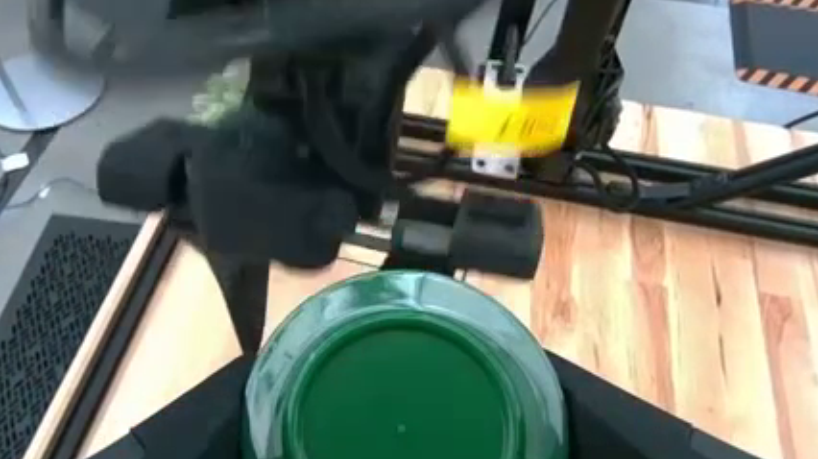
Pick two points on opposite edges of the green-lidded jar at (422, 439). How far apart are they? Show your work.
Actual size ≈ 4.2 cm
Edge pixels: (245, 425), (565, 451)
Size in the image = √((565 - 245)² + (451 - 425)²) = 321 px
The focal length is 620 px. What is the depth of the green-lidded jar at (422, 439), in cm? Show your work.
Distance = focal length × actual size / size in the image = 620 × 4.2 / 321 = 8.1 cm
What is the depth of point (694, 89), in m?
2.089
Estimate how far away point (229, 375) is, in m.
0.094
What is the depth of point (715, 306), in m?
0.611
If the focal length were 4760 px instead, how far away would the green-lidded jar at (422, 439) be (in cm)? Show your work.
Distance = focal length × actual size / size in the image = 4760 × 4.2 / 321 = 62.3 cm
